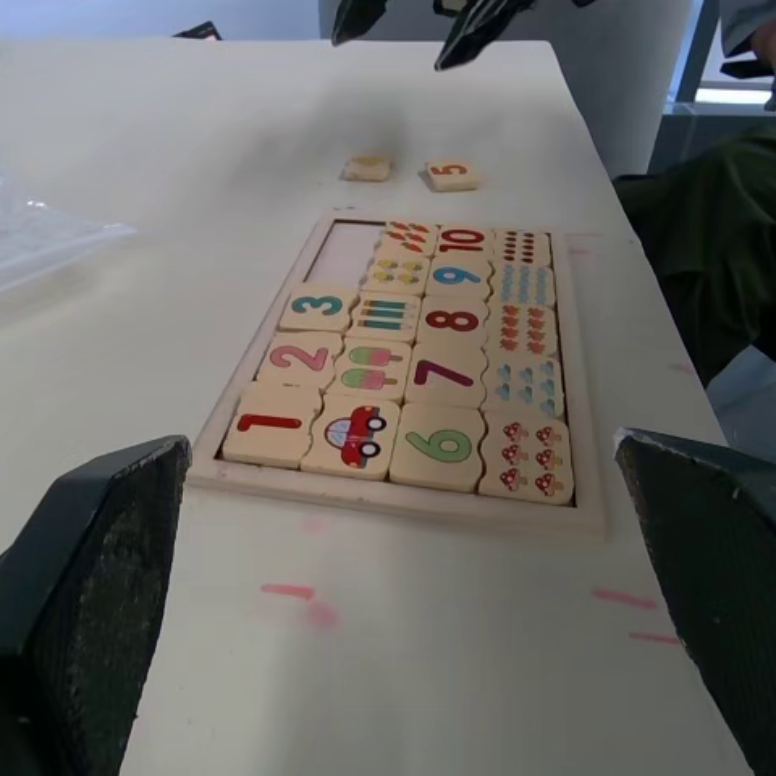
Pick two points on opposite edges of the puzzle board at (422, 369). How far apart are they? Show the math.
Real size ≈ 12.8 cm
Endpoints: (244, 353), (585, 384)
Apparent size = √((585 − 244)² + (384 − 353)²) = 342 px
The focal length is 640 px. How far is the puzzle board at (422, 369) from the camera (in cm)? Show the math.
Distance from the camera = focal length × real size / apparent size = 640 × 12.8 / 342 = 24.0 cm
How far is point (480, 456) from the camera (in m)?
0.20
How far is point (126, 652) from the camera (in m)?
0.07
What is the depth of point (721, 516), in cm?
7.6
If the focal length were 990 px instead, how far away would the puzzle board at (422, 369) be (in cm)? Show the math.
Distance from the camera = focal length × real size / apparent size = 990 × 12.8 / 342 = 37.1 cm
